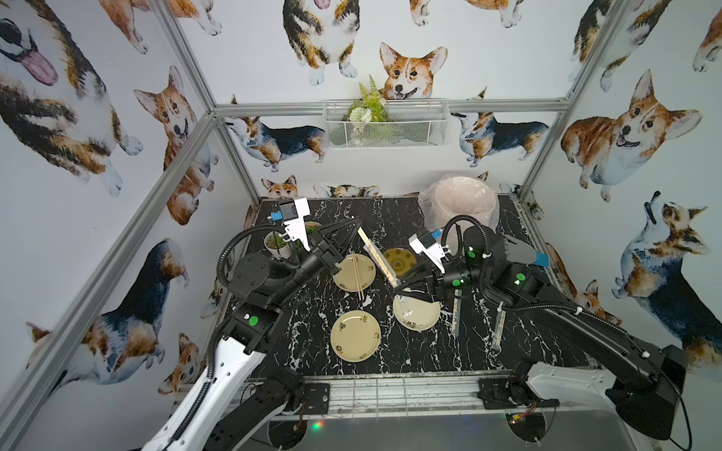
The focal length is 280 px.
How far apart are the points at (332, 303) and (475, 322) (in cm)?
46.4
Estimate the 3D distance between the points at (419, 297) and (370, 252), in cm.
14.1
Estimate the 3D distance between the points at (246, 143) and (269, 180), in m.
0.20
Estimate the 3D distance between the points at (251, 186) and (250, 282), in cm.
89.1
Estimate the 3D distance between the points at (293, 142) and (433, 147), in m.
0.53
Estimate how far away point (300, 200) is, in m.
0.47
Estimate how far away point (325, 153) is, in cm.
112.8
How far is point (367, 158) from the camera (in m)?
1.15
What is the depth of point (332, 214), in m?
1.19
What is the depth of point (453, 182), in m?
0.96
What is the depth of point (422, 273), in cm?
56.8
